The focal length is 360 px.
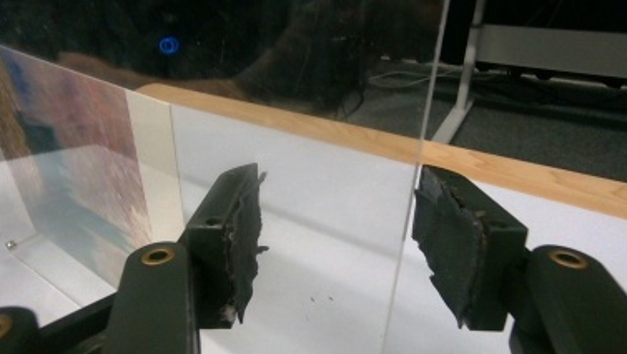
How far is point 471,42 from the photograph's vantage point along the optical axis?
1.500m

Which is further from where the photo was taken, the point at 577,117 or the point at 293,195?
the point at 577,117

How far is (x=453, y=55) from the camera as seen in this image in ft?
6.651

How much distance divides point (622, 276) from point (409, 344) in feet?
0.532

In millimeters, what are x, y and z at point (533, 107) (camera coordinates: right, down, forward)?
(1019, -325, 1705)

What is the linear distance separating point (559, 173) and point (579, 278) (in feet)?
1.241

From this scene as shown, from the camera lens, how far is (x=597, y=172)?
131.5 cm

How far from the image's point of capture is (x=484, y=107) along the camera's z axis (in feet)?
5.703

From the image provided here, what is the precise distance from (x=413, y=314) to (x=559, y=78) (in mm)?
2021

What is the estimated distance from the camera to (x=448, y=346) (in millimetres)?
226

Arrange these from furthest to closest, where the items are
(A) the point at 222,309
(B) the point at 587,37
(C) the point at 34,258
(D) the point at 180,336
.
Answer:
1. (B) the point at 587,37
2. (C) the point at 34,258
3. (A) the point at 222,309
4. (D) the point at 180,336

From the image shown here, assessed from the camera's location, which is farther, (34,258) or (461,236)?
(34,258)

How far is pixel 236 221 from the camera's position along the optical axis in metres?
0.075

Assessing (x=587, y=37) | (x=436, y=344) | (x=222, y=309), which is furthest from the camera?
(x=587, y=37)

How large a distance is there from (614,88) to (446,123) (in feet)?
2.774

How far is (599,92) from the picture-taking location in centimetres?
170.4

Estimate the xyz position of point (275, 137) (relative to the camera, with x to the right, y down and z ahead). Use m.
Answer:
(-0.009, -0.010, 0.088)

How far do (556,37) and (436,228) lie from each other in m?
1.711

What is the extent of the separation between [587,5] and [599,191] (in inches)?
60.72

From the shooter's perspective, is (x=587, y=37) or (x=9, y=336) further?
(x=587, y=37)

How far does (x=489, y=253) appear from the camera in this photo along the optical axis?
70mm

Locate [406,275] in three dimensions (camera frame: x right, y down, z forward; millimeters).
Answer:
(69, 73, 270)

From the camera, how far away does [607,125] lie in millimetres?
1545
